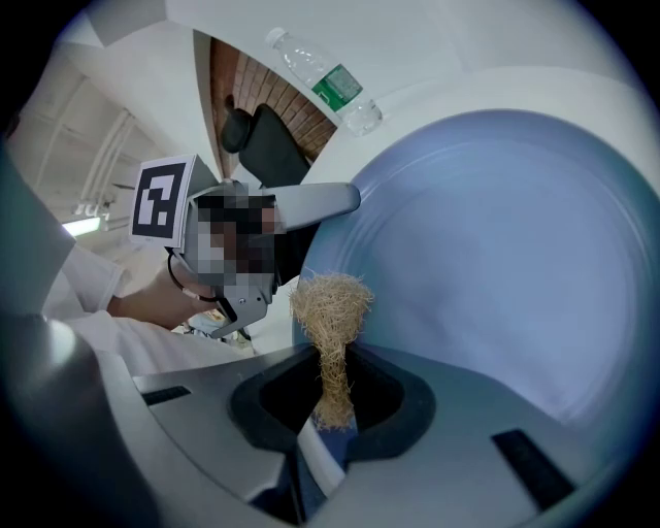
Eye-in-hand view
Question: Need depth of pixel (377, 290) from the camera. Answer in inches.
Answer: 5 in

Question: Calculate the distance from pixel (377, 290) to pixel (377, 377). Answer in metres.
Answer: 0.07 m

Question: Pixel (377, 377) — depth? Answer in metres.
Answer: 0.06 m

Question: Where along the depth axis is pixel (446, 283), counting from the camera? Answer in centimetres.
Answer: 8 cm

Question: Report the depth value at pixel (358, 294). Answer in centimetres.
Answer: 10 cm

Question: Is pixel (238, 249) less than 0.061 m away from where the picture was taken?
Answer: no

